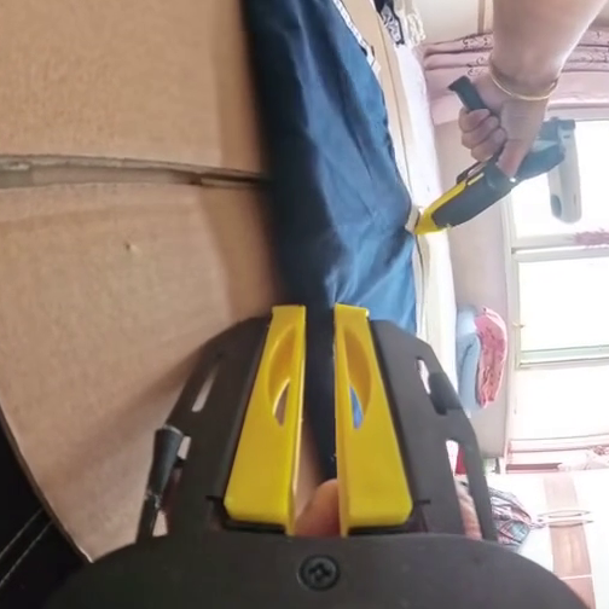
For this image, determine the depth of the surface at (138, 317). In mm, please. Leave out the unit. 158
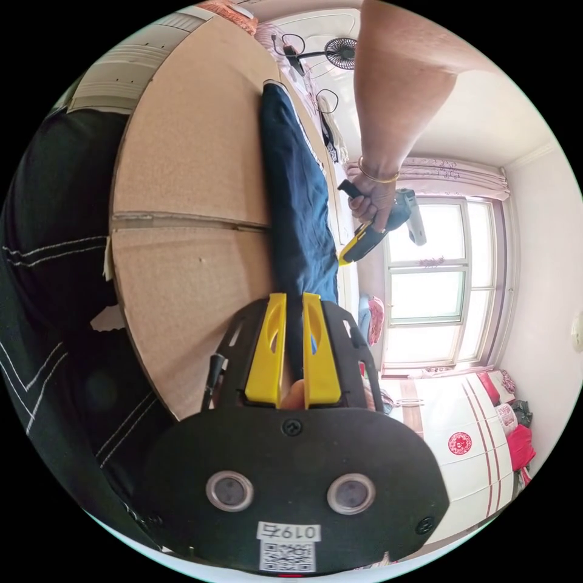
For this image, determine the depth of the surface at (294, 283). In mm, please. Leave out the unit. 266
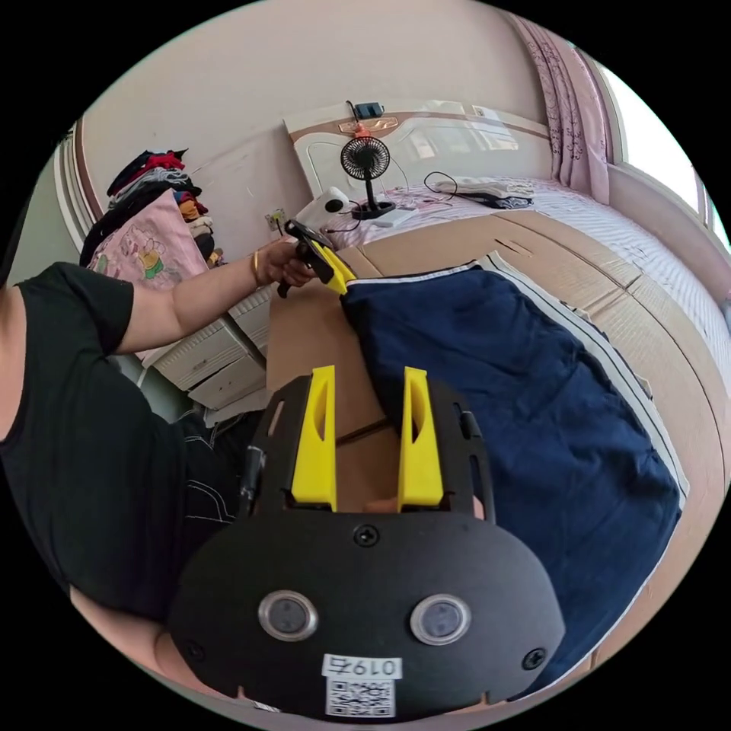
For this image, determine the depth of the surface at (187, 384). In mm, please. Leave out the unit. 1403
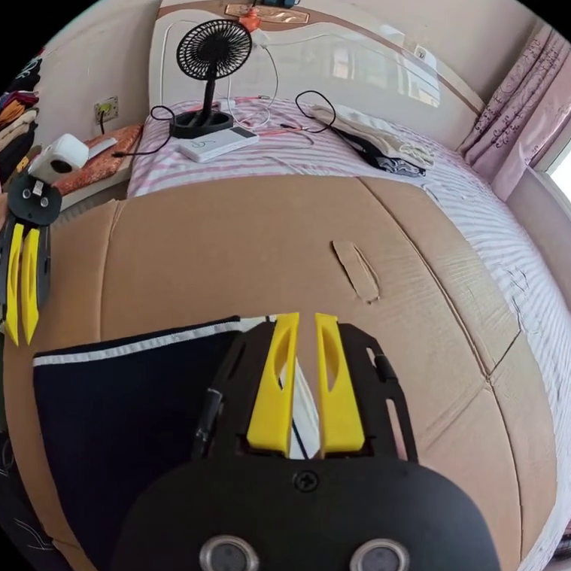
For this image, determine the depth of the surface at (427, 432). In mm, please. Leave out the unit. 232
